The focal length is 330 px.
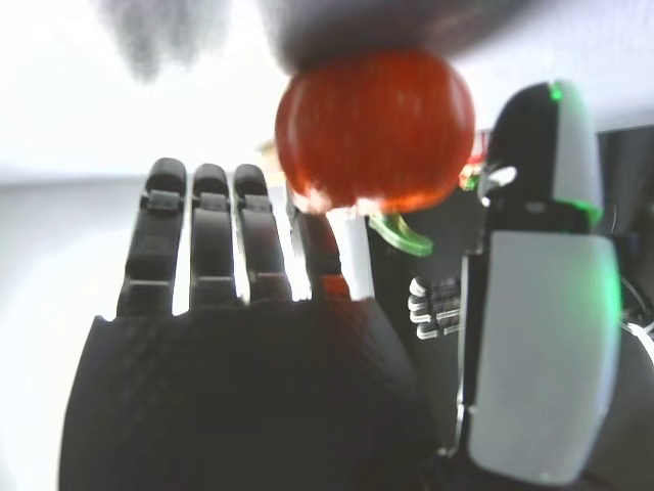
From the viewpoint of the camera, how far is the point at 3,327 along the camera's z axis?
27.1 centimetres
